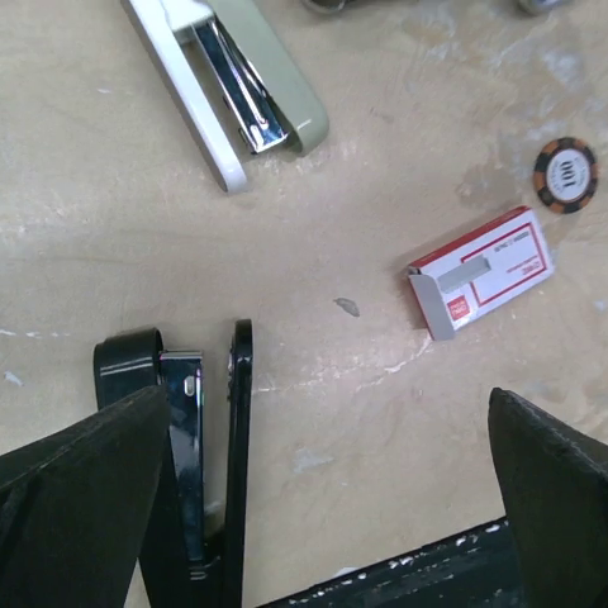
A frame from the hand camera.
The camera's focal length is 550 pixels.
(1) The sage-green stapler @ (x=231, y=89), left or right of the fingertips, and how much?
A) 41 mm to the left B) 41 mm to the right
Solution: A)
